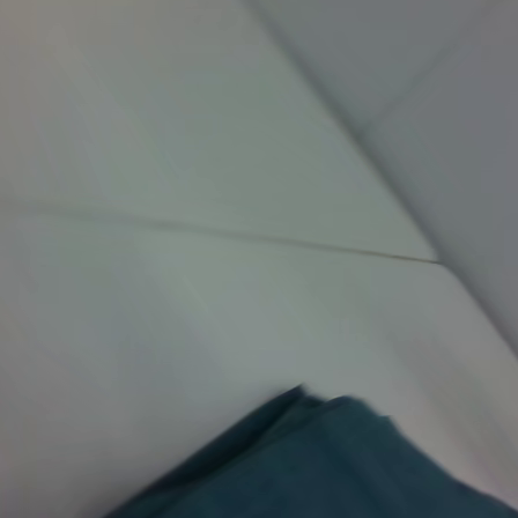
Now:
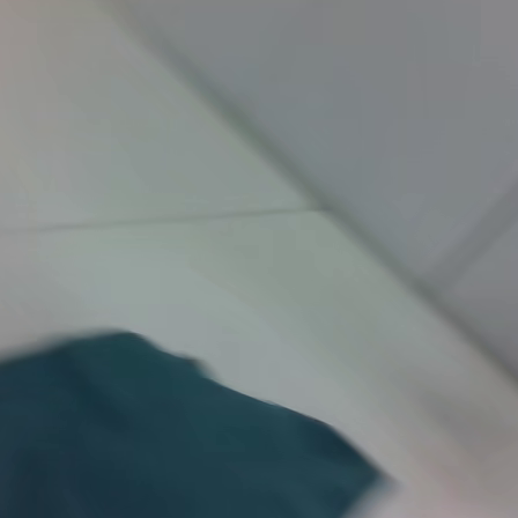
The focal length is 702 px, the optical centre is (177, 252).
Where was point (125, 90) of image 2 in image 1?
[304, 92]
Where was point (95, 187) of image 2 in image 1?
[250, 197]
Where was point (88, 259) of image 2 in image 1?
[224, 284]
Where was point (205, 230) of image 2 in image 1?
[361, 279]
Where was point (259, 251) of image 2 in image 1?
[417, 321]
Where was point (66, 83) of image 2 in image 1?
[244, 68]
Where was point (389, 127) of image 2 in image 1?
out of view
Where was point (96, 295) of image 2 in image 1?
[224, 334]
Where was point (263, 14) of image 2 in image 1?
[491, 44]
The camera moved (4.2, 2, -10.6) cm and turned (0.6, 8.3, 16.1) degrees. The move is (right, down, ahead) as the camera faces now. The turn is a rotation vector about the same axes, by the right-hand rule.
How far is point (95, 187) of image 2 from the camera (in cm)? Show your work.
Match in image 1: (250, 197)
Lens distortion: small
Without the rotation = (250, 197) rotated by (-0.6, -8.3, -16.1) degrees = (132, 201)
Disparity in x = 132 - 95 = 37 px
Pixels from centre = 132 - 177 = -45 px
Depth = (focal length * move right - pixels from centre * move ahead) / disparity = (702 * 4.2 - (-45) * (-10.6)) / 37 = (2948.4 - 477) / 37 = 2471.4 / 37 = 66.8 cm
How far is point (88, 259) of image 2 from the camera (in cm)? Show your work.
Match in image 1: (224, 284)
Lens distortion: small
Without the rotation = (224, 284) rotated by (-0.6, -8.3, -16.1) degrees = (132, 291)
Disparity in x = 132 - 88 = 44 px
Pixels from centre = 132 - 177 = -45 px
Depth = (focal length * move right - pixels from centre * move ahead) / disparity = (702 * 4.2 - (-45) * (-10.6)) / 44 = (2948.4 - 477) / 44 = 2471.4 / 44 = 56.2 cm
